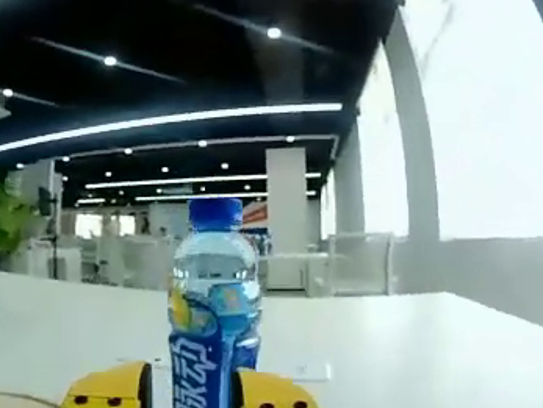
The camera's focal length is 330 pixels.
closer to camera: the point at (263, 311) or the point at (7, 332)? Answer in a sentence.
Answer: The point at (263, 311) and the point at (7, 332) differ in depth, and the closer of them is the point at (7, 332).
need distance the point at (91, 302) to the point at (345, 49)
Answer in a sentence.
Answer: Going straight from the point at (91, 302) to the point at (345, 49) covers 350.7 cm.
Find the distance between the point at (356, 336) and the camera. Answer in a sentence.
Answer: The camera sees the point at (356, 336) at a depth of 57.8 cm.
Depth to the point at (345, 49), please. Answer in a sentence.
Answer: Measured from the camera, the point at (345, 49) is 335.0 cm away.
